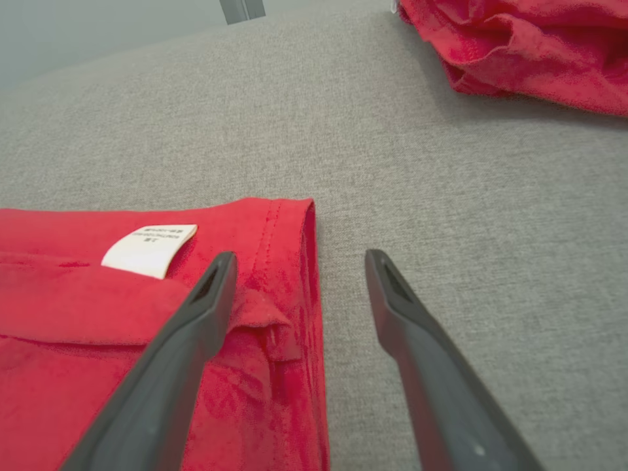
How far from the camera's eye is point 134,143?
0.208 metres

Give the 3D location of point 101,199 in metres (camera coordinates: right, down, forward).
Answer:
(-0.127, -0.021, 0.182)

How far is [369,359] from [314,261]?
0.044 meters

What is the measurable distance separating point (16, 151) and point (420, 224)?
297 millimetres

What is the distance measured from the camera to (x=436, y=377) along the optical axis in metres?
0.066

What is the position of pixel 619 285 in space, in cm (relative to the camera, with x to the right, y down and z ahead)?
(11.5, 1.9, 12.7)

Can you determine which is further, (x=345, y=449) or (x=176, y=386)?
(x=345, y=449)

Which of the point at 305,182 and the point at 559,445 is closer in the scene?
the point at 559,445

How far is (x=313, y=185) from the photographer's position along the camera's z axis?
0.168 metres

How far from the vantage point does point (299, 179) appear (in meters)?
0.171

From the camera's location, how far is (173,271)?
5.16 inches

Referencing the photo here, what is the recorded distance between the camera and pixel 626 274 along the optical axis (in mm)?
128

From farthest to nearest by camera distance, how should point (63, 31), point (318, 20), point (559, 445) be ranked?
point (63, 31) → point (318, 20) → point (559, 445)

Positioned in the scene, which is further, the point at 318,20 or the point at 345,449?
the point at 318,20

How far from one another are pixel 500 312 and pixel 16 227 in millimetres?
224

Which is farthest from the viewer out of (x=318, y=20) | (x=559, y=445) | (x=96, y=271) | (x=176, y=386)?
(x=318, y=20)

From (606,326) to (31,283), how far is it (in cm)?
22.9

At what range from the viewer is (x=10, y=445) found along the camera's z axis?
0.109 metres

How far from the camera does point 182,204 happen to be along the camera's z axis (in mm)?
172

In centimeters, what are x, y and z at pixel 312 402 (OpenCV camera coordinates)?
(-0.1, 5.7, 11.0)

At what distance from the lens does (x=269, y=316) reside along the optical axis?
0.352ft

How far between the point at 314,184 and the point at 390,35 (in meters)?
0.156

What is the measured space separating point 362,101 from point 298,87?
47 millimetres
